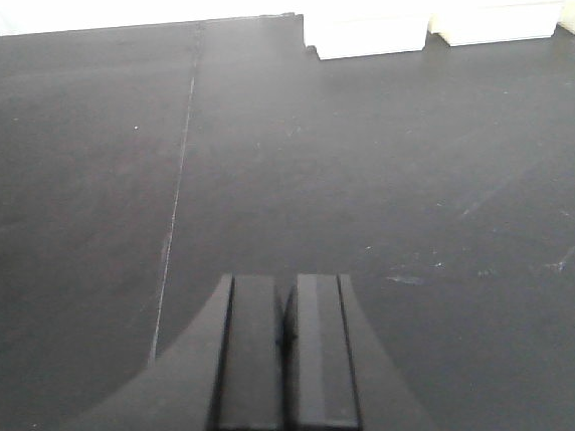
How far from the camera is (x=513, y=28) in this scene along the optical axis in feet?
1.87

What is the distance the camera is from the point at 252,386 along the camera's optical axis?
83 mm

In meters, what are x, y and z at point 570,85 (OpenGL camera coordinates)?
(0.281, 0.129, -0.489)

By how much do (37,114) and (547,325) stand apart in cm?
49.3

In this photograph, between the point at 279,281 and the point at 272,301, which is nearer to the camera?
the point at 272,301

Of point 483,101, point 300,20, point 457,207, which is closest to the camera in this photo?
point 457,207

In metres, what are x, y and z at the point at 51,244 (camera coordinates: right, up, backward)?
(-0.162, -0.020, -0.346)

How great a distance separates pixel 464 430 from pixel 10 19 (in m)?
0.79

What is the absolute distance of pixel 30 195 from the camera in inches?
15.63

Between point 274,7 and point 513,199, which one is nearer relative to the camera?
point 513,199

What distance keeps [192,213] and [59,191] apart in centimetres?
11.8

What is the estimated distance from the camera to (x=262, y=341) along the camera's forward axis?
3.65 inches

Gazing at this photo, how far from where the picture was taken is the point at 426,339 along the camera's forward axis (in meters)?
0.27

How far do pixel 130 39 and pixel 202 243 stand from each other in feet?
1.48

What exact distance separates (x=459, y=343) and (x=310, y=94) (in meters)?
0.32

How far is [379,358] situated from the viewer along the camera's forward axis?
0.286 ft

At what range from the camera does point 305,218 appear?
1.161 feet

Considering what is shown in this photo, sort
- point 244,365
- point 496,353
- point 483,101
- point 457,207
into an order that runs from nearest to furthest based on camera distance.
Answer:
point 244,365 → point 496,353 → point 457,207 → point 483,101

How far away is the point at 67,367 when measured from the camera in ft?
0.87

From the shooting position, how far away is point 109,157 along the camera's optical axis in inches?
17.26

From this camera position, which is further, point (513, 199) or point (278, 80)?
point (278, 80)

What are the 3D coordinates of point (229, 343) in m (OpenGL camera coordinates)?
(-0.010, -0.023, -0.091)

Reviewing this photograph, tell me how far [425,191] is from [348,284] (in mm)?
279
